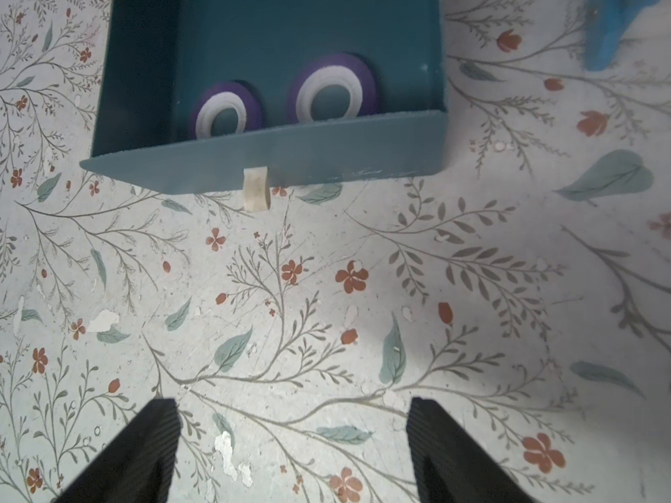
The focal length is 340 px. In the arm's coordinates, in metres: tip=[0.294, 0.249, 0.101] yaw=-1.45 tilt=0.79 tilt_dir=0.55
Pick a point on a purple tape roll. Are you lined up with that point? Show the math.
Purple tape roll: pixel (227, 96)
Where the gripper would land if it went straight down: (359, 373)
Offset right in the picture ≈ -0.081 m
Offset up in the picture ≈ 0.164 m
Picture right, in the arm's axes = (cos(yaw), sin(yaw)) = (cos(-1.45), sin(-1.45)) = (0.121, -0.993)
Picture up, in the arm's axes = (-sin(yaw), cos(yaw)) = (0.993, 0.121)
Move = offset right × picture right + offset up × picture up = -0.081 × (0.121, -0.993) + 0.164 × (0.993, 0.121) = (0.153, 0.100) m
New position = tip + move = (0.294, 0.249) + (0.153, 0.100) = (0.447, 0.349) m
Length of the move = √(0.153² + 0.100²) = 0.183 m
Lined up (within 0.02 m)? 0.183 ≥ 0.02, so no
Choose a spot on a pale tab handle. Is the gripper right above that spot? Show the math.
Pale tab handle: pixel (257, 202)
Where the gripper would land if it went straight down: (359, 373)
Offset right in the picture ≈ -0.042 m
Offset up in the picture ≈ 0.080 m
Picture right, in the arm's axes = (cos(yaw), sin(yaw)) = (cos(-1.45), sin(-1.45)) = (0.121, -0.993)
Picture up, in the arm's axes = (-sin(yaw), cos(yaw)) = (0.993, 0.121)
Move = offset right × picture right + offset up × picture up = -0.042 × (0.121, -0.993) + 0.080 × (0.993, 0.121) = (0.074, 0.051) m
New position = tip + move = (0.294, 0.249) + (0.074, 0.051) = (0.368, 0.300) m
Length of the move = √(0.074² + 0.051²) = 0.090 m
Lined up (within 0.02 m)? 0.090 ≥ 0.02, so no
